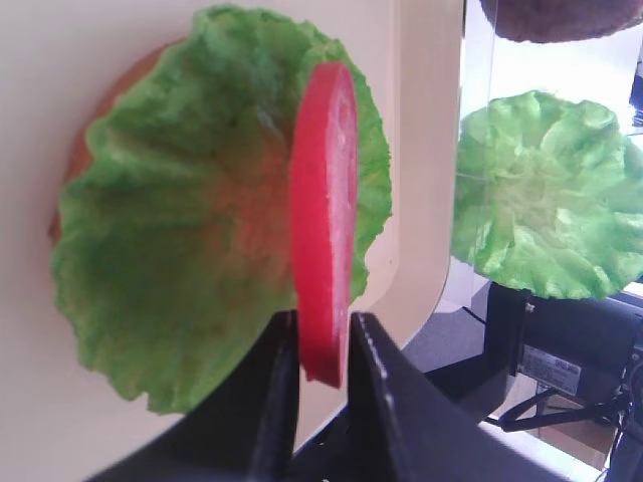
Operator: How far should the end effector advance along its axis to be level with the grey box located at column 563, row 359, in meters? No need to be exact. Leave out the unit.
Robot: 0.26
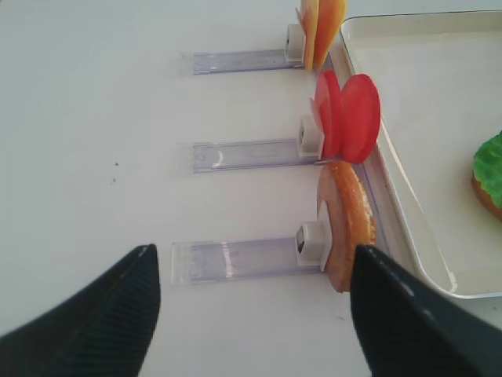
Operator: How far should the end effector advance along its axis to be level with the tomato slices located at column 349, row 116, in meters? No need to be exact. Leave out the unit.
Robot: 0.24
